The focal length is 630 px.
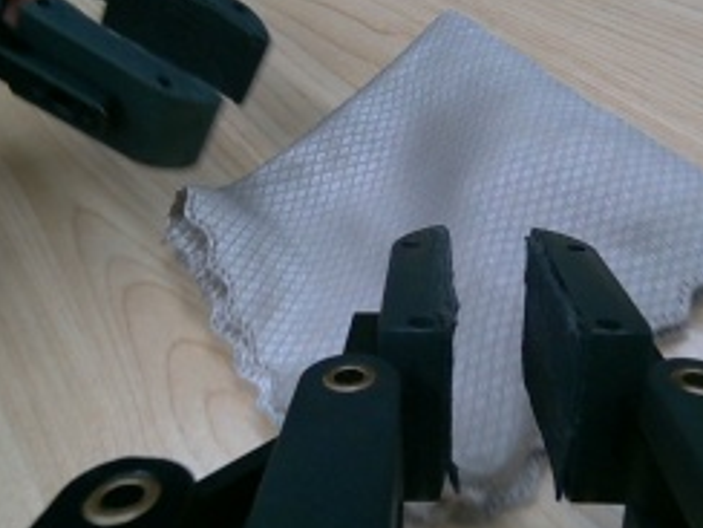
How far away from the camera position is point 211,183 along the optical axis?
0.716 ft

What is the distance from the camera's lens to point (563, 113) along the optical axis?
0.17 metres

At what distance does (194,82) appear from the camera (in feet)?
0.46

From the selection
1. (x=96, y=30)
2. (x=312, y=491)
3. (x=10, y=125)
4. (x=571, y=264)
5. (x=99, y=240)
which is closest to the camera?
(x=312, y=491)

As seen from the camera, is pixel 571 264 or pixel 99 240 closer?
pixel 571 264

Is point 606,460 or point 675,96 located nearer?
point 606,460

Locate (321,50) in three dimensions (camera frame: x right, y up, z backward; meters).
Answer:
(-0.011, 0.083, -0.246)

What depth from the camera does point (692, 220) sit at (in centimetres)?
14.0

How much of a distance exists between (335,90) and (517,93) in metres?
0.07

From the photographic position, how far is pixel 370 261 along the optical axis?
173 millimetres

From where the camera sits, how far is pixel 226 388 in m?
0.17

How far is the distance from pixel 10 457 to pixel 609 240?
0.16m

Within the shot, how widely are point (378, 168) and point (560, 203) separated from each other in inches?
2.20

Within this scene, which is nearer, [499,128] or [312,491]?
[312,491]

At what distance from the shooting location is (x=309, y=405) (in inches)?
2.56

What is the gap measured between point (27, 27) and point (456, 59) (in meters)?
0.12

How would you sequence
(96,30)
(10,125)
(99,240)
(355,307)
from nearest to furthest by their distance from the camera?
(96,30) < (355,307) < (99,240) < (10,125)

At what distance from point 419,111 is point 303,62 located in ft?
0.24

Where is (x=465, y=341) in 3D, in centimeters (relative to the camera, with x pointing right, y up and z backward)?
(2.6, -1.7, -13.8)

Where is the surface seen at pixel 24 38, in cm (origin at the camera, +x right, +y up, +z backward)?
(-6.4, 4.5, -13.4)

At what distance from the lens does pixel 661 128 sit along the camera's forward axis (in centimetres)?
17.9

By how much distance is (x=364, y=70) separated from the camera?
23.3 cm

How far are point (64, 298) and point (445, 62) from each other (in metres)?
0.14
